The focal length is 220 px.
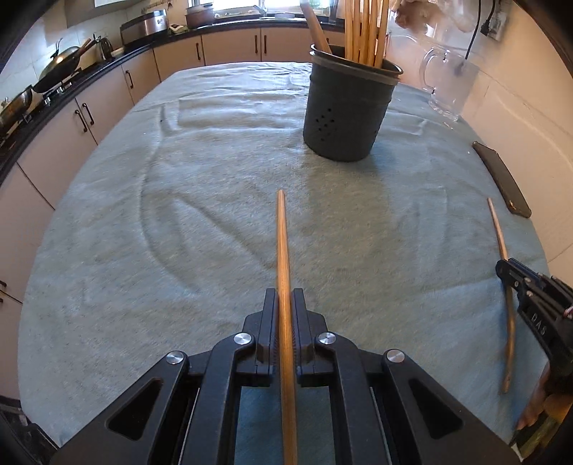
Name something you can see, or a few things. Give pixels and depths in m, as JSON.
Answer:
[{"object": "long wooden chopstick", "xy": [282, 250], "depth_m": 0.143}, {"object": "dark utensil holder", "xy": [349, 107], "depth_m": 0.150}, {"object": "teal cloth", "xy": [179, 215], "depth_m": 0.160}]

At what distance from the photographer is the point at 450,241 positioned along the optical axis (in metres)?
0.161

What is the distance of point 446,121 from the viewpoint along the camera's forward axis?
0.303 meters

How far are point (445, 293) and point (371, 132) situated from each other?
0.503 ft

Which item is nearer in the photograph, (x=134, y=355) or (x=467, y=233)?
(x=134, y=355)

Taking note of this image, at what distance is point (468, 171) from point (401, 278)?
23.2 centimetres

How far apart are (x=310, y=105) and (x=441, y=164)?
18.7 centimetres

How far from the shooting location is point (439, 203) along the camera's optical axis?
18.4cm

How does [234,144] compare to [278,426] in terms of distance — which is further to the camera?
[234,144]

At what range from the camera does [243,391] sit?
10.1 centimetres

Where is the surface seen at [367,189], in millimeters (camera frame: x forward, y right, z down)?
(184, 75, -44)

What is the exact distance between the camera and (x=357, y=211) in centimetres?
17.1

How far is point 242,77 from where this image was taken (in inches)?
12.79

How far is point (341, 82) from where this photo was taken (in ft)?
0.431

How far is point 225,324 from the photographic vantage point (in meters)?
0.122

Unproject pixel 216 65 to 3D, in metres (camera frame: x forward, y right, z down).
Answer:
(0.381, -0.162, -0.407)

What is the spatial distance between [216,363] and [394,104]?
1.394 feet

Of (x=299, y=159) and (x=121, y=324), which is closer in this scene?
(x=121, y=324)
